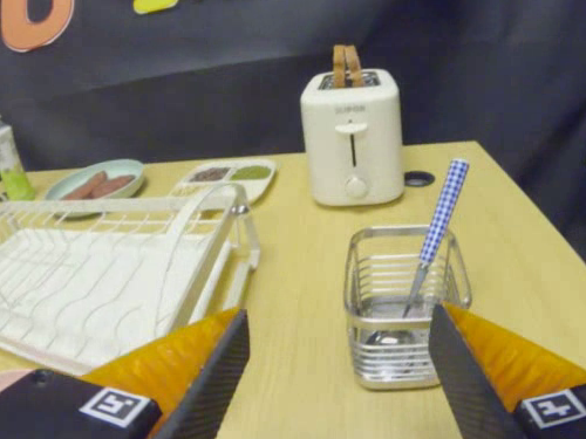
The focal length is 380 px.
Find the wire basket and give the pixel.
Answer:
(403, 320)

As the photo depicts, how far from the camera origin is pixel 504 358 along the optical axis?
0.10 m

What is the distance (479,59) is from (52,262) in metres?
0.81

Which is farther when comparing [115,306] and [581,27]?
[581,27]

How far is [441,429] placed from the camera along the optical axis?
0.624 feet

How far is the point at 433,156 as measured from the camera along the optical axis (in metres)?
0.62

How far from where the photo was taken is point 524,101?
2.068ft

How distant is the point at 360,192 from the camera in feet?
1.44

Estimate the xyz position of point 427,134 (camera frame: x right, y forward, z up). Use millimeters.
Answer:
(266, 701, 192)

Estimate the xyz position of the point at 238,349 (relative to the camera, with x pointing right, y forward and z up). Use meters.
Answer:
(-0.022, 0.134, -0.057)

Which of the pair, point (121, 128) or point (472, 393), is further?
point (121, 128)

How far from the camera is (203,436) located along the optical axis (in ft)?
0.30

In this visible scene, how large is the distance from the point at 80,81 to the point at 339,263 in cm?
73.6

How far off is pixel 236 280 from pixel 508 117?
64.6cm

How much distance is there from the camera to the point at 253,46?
2.093ft

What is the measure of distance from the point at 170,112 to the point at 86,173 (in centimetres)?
23.8

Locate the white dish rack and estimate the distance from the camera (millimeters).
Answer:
(76, 276), 381 millimeters

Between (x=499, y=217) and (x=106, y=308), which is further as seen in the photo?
(x=499, y=217)

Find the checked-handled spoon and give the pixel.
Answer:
(433, 237)

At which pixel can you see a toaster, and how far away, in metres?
(352, 137), 0.407 metres

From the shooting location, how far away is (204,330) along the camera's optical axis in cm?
13.4
